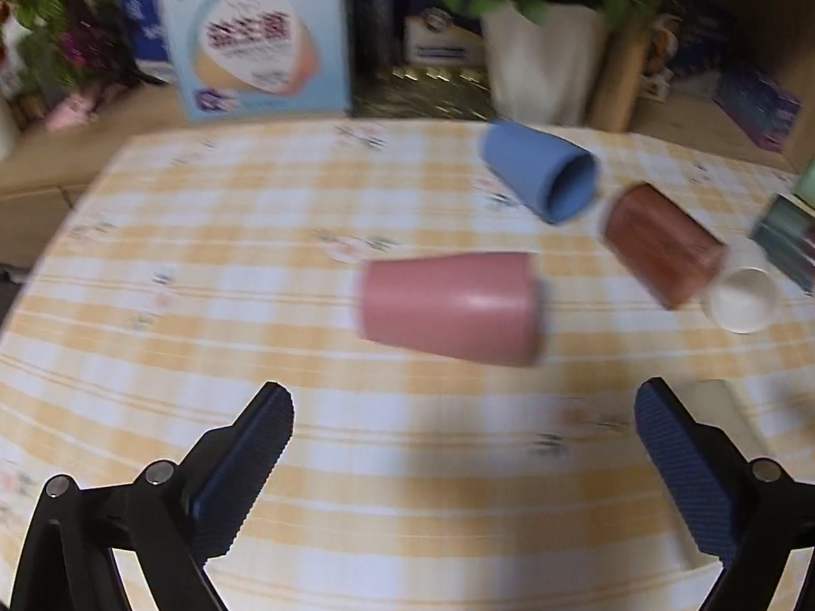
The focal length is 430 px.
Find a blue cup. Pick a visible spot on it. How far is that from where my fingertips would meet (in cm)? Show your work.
Where the fingertips would meet: at (460, 371), depth ≈ 13.1 cm
Blue cup: at (540, 169), depth ≈ 34.6 cm
Forward = object depth - fingertip depth = 34.6 - 13.1 = 21.5 cm
Right of the fingertips ≈ 6.7 cm
Down from the fingertips ≈ -11.2 cm
Straight-line distance = sqrt(forward^2 + right^2 + down^2) = sqrt(21.5^2 + 6.7^2 + (-11.2)^2) = 25.2 cm
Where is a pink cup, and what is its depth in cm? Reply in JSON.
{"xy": [451, 307], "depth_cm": 24.1}
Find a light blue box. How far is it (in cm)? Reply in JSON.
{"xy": [265, 38], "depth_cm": 47.7}
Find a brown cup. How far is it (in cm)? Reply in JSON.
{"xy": [665, 245], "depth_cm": 30.3}
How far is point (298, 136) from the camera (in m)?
0.466
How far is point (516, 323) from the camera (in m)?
0.233
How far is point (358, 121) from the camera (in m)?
0.495
